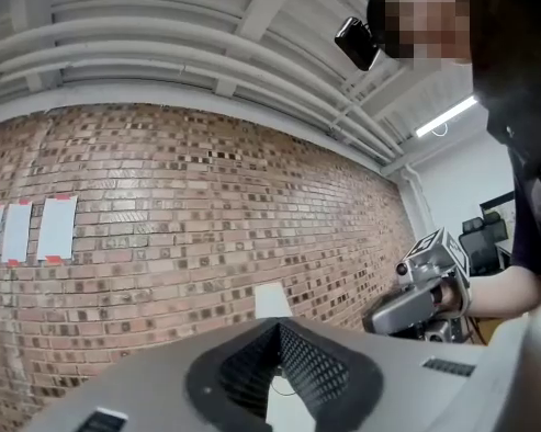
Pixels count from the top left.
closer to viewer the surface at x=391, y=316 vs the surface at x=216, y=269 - the surface at x=391, y=316
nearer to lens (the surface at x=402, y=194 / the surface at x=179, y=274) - the surface at x=179, y=274
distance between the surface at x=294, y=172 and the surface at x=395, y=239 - 179.7 centimetres
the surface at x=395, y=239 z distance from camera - 197.0 centimetres
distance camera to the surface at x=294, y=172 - 132.9 centimetres
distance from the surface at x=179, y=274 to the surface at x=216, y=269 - 17.9 centimetres
